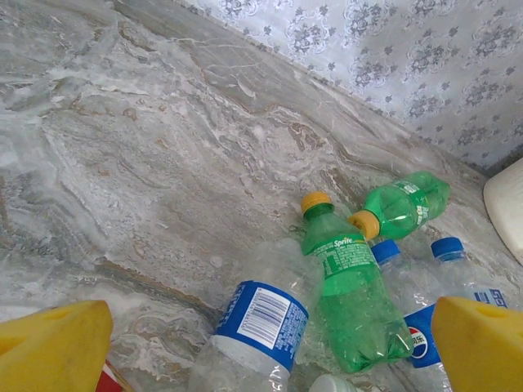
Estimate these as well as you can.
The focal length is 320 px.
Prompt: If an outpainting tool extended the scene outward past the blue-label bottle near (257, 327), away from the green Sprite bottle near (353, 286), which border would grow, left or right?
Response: left

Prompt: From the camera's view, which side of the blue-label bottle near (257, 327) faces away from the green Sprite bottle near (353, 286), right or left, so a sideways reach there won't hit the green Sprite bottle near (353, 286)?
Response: left

